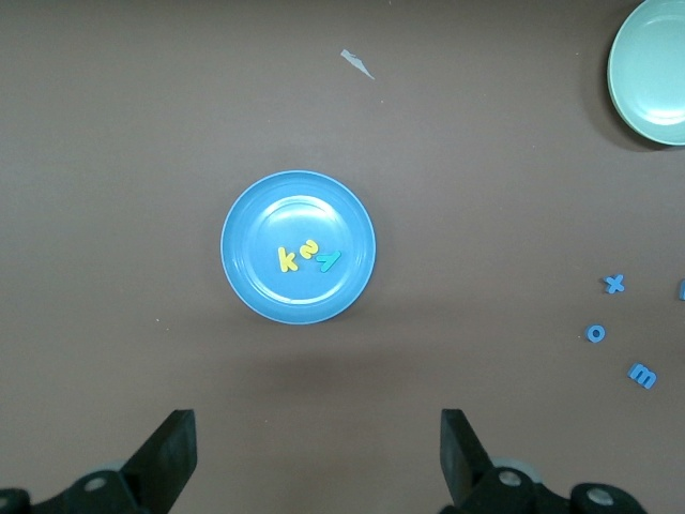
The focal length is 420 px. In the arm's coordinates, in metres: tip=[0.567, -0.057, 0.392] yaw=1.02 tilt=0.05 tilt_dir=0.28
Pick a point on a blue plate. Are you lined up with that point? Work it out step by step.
Blue plate: pixel (298, 240)
Where the gripper would land: (328, 273)
Offset right in the image ≈ -0.038 m
Offset up in the image ≈ 0.045 m
Image right, in the arm's axes = (cos(yaw), sin(yaw)) = (cos(1.02), sin(1.02)) = (0.523, 0.852)
Image up, in the arm's axes = (-sin(yaw), cos(yaw)) = (-0.852, 0.523)
Move = offset right × image right + offset up × image up = -0.038 × (0.523, 0.852) + 0.045 × (-0.852, 0.523) = (-0.058, -0.009) m
New position = tip + move = (0.567, -0.057) + (-0.058, -0.009) = (0.509, -0.066) m
Length of the move = √((-0.058)² + (-0.009)²) = 0.059 m
Lined up (within 0.02 m)? 0.059 ≥ 0.02, so no
